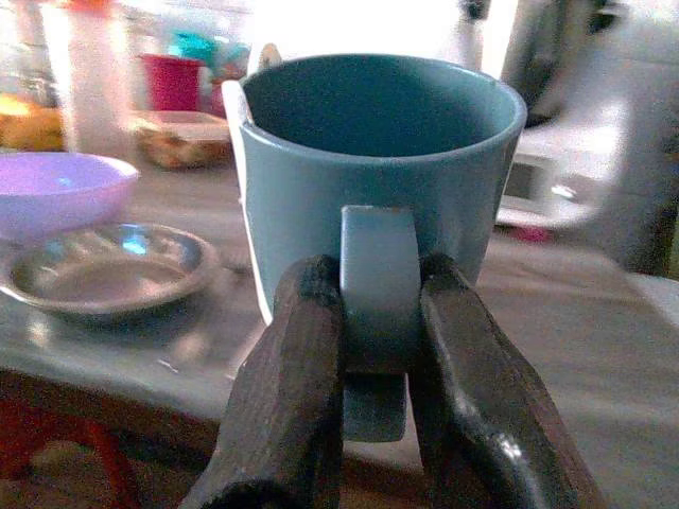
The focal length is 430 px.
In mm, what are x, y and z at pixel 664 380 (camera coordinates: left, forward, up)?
(-221, 286, -88)

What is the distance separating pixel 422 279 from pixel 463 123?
0.076 meters

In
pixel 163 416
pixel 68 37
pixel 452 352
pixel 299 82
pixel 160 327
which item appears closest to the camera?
pixel 452 352

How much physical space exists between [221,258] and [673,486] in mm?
337

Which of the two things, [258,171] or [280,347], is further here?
[258,171]

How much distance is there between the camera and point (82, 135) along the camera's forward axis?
52.1cm

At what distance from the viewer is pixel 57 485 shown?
2.787 feet

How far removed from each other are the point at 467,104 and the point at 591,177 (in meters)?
0.479

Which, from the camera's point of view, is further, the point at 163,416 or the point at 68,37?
the point at 68,37

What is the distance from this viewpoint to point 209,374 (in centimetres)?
25.5

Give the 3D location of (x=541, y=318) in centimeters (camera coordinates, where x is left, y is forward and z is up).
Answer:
(-16.6, 34.6, -5.6)

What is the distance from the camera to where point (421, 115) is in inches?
5.71

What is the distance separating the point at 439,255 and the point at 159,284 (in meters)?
0.275

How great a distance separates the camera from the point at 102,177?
1.420 ft

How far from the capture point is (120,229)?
13.97 inches

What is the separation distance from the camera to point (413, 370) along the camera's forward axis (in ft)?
0.249

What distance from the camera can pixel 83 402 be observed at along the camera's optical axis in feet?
0.827

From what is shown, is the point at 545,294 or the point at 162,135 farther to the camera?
the point at 162,135

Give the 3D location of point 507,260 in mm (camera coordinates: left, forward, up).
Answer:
(-181, 453, -11)

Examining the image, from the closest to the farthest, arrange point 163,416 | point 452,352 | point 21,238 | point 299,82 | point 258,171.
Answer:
point 452,352 < point 258,171 < point 299,82 < point 163,416 < point 21,238

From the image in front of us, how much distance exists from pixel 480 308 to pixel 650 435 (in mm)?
246

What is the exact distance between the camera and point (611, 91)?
55.4 centimetres
